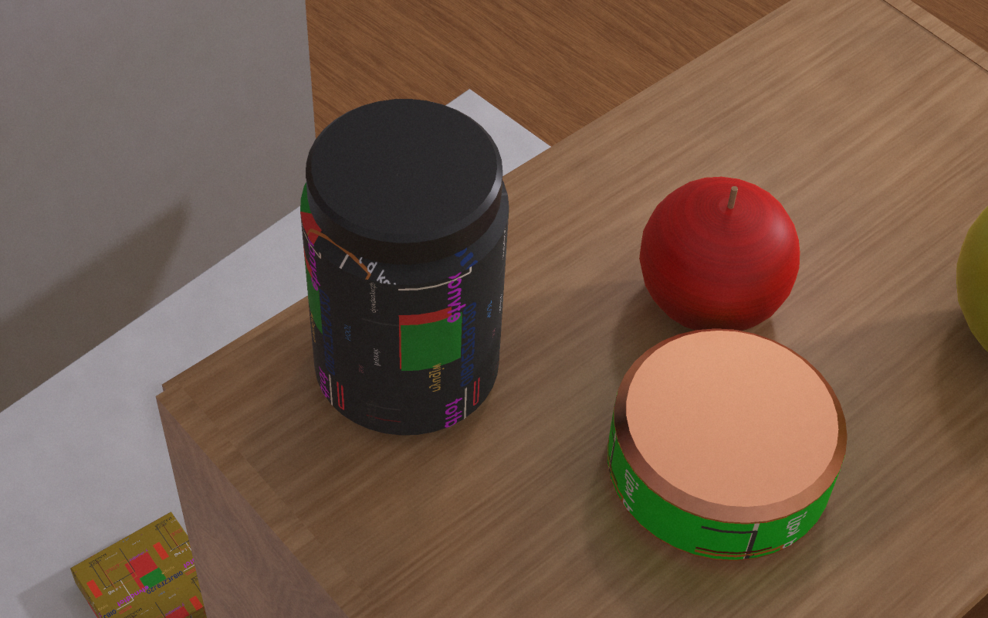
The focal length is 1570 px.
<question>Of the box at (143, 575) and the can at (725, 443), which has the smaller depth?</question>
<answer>the can</answer>
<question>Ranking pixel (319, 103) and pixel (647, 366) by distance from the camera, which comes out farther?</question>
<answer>pixel (319, 103)</answer>
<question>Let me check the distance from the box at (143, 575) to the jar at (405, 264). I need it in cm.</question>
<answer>64.6 centimeters</answer>
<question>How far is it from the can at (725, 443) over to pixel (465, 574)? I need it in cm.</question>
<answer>10.4 centimeters</answer>
